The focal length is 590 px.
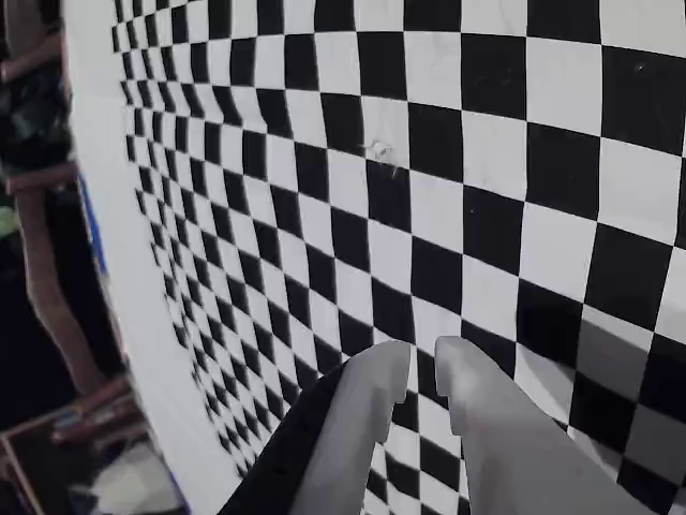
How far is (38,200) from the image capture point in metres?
0.723

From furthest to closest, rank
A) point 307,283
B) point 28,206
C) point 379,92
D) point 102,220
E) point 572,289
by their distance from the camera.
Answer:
point 28,206
point 102,220
point 307,283
point 379,92
point 572,289

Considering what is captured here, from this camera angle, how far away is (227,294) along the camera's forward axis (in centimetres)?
30.4

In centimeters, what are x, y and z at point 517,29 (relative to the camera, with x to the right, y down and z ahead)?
(3.0, -5.2, 12.5)

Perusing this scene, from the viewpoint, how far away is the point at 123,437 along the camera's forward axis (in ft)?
4.087

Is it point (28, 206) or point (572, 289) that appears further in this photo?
point (28, 206)

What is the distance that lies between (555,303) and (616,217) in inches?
1.20

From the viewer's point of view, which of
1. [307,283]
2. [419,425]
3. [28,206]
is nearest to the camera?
[419,425]

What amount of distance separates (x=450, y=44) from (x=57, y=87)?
963 mm

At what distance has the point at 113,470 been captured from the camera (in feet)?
3.760

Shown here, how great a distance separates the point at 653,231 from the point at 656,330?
0.079ft

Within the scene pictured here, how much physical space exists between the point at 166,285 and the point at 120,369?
1.498 ft

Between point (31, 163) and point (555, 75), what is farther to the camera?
point (31, 163)

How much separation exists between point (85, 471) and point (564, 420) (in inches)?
52.74

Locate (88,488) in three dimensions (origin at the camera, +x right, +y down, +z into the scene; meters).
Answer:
(-0.703, 0.557, 1.108)

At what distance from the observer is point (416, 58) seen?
0.496ft

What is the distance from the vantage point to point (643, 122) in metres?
0.109

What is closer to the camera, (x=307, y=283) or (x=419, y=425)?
(x=419, y=425)

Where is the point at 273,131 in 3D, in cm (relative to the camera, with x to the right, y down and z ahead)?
(-4.3, -4.6, 21.8)

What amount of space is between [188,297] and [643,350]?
297mm

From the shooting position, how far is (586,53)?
114 mm

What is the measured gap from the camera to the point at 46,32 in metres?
0.529

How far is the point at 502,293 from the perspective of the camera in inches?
6.15
